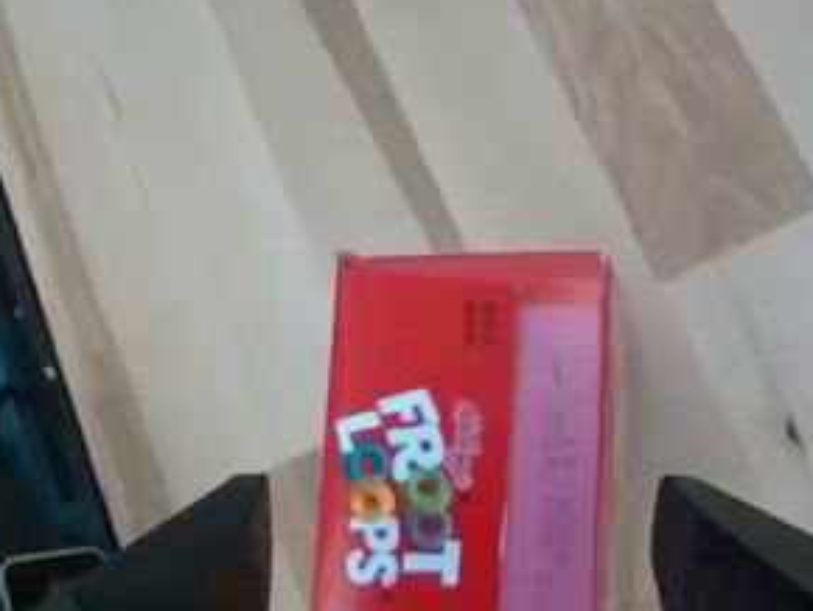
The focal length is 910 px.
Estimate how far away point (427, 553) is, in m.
0.133
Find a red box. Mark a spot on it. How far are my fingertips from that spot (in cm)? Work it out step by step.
Where the fingertips would meet: pixel (472, 519), depth ≈ 10.9 cm
Red box: pixel (469, 598), depth ≈ 13.1 cm
Forward = object depth − fingertip depth = 13.1 − 10.9 = 2.2 cm
Right of the fingertips ≈ 0.2 cm
Down from the fingertips ≈ 1.5 cm
Straight-line distance = √(forward² + right² + down²) = √(2.2² + 0.2² + 1.5²) = 2.7 cm
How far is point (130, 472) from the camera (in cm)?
29.7
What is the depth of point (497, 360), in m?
0.134
